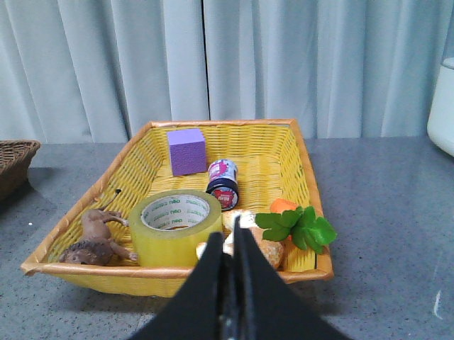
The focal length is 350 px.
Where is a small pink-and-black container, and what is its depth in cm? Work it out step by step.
Pixel: (224, 184)
Edges: (208, 184), (237, 184)
Apparent span = 237 - 208 = 29 px
Real span ≈ 4.3 cm
Distance from the camera = focal length · real span / apparent span = 350 · 4.3 / 29 = 51.9 cm
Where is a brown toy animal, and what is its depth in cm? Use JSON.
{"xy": [91, 241], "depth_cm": 37.8}
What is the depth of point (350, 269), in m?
0.399
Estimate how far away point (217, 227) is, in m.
0.398
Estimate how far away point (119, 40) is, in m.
0.712
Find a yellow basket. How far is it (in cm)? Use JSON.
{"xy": [306, 177], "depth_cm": 45.6}
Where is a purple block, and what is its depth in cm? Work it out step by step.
Pixel: (186, 150)
Edges: (185, 129), (190, 174)
Apparent span = √((190 - 185)² + (174 - 129)²) = 45 px
Real span ≈ 8.0 cm
Distance from the camera = focal length · real span / apparent span = 350 · 8.0 / 45 = 62.2 cm
